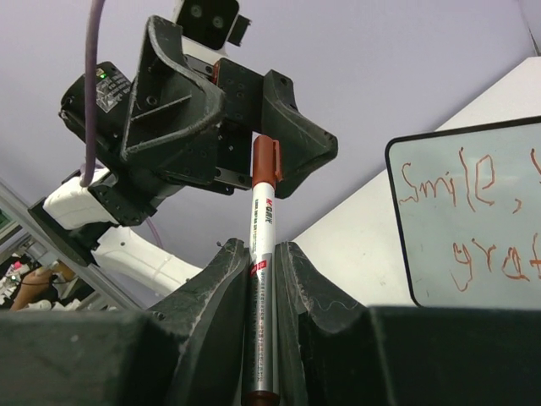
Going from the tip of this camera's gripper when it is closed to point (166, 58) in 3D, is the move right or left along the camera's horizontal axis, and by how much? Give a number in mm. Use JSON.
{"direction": "left", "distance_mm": 56}

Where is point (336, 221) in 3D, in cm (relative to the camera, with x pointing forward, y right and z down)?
(77.1, 13.9, 3.8)

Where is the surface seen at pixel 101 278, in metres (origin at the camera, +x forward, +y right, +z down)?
(0.763, -0.353, 0.158)

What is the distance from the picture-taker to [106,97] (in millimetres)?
290

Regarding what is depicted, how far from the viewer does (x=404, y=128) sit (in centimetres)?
80.9

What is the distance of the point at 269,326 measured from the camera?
0.346ft

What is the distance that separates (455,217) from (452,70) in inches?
21.70

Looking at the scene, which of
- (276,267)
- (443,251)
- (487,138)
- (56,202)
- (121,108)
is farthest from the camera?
(56,202)

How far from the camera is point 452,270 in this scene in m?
0.389

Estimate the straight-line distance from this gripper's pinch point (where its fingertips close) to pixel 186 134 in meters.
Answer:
0.069

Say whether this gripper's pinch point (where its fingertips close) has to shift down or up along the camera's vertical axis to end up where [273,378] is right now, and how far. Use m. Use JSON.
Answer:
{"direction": "down", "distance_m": 0.027}

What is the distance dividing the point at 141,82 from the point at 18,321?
216mm

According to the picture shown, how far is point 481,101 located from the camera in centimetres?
78.0

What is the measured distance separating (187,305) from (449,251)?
1.221 ft

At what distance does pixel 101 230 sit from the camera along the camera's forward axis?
1.811 feet

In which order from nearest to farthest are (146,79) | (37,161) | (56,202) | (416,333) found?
(416,333), (146,79), (56,202), (37,161)

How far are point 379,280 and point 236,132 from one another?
0.385 metres

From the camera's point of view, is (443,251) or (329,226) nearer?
(443,251)

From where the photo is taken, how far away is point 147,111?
218 mm

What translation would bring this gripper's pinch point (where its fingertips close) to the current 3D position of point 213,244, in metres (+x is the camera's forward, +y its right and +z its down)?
(0.669, -0.124, 0.075)

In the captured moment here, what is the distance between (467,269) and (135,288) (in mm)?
668

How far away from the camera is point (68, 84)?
0.664 m

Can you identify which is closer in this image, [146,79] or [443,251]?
[146,79]

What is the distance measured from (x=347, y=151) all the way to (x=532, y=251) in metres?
0.517

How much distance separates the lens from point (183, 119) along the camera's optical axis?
0.190m

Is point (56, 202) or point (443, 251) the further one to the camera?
point (56, 202)

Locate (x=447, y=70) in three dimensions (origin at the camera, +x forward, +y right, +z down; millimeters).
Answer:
(782, 380, -284)
